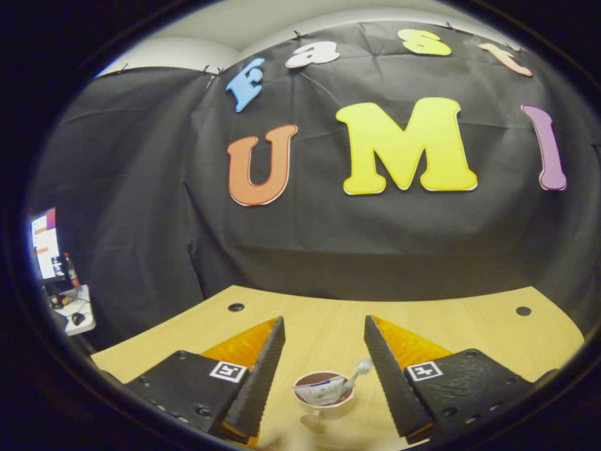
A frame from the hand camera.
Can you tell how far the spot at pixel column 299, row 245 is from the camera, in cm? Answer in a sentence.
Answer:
The image puts the spot at pixel column 299, row 245 at a depth of 60.7 cm.
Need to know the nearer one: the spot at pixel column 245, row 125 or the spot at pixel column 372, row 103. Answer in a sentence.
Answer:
Between the spot at pixel column 245, row 125 and the spot at pixel column 372, row 103, the one closer to the camera is the spot at pixel column 372, row 103.
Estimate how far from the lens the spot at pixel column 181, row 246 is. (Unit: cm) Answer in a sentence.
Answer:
The spot at pixel column 181, row 246 sits 84.8 cm from the camera.
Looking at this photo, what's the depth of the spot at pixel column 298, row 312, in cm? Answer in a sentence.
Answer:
The spot at pixel column 298, row 312 appears at a camera distance of 53.7 cm.
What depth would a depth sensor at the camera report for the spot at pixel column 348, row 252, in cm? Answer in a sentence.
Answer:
The z-distance from the camera to the spot at pixel column 348, row 252 is 54.1 cm.
